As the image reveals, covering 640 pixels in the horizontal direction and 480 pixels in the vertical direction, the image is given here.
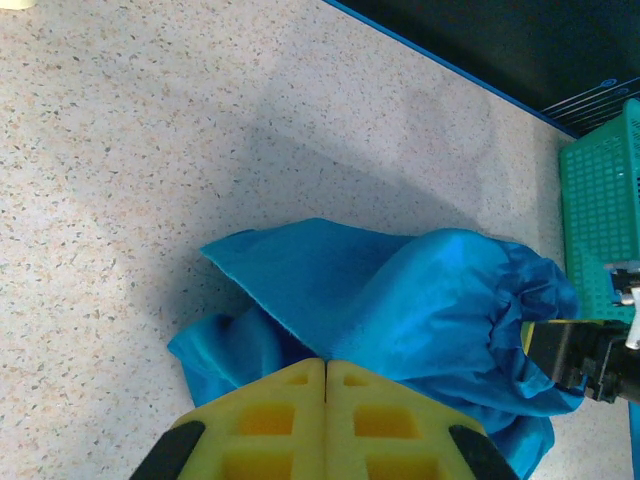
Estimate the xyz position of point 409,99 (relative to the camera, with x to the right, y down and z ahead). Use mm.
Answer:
(102, -159, 440)

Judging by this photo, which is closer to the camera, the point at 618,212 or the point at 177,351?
the point at 177,351

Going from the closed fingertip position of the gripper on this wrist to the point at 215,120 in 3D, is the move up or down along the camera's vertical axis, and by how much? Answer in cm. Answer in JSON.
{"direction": "up", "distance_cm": 13.1}

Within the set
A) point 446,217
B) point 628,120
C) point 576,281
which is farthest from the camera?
point 576,281

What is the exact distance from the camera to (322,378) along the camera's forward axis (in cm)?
7.9

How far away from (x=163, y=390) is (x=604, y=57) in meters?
0.608

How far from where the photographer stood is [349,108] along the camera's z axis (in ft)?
1.287

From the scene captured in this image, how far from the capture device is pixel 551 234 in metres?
0.569

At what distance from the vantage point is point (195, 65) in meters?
0.313

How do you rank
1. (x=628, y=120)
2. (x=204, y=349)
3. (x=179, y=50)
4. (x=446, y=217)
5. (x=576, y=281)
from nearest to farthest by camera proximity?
(x=204, y=349)
(x=179, y=50)
(x=446, y=217)
(x=628, y=120)
(x=576, y=281)

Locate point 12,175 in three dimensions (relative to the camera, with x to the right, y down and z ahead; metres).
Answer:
(-0.193, -0.040, 0.242)

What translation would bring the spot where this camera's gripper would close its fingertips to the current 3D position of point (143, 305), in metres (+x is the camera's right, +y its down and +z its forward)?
(-0.126, 0.012, 0.180)

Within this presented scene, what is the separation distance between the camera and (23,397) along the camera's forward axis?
0.232 metres

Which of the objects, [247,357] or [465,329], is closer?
[247,357]

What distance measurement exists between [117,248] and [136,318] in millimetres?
50

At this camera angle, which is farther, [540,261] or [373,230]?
[540,261]

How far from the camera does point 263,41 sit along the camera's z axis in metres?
0.348

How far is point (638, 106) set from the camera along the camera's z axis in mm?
513

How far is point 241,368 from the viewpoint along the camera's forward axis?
0.255 metres

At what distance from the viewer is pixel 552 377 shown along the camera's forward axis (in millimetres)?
369

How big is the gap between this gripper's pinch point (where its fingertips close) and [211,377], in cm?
19.9

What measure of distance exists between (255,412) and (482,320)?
0.416 m

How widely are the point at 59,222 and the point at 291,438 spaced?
257 mm

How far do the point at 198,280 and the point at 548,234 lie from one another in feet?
1.657

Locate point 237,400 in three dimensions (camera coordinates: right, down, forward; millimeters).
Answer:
(-15, 29, 70)

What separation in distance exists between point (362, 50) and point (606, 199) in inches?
15.21

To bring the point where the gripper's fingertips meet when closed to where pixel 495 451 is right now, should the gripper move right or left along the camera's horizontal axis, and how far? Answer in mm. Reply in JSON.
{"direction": "right", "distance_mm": 24}
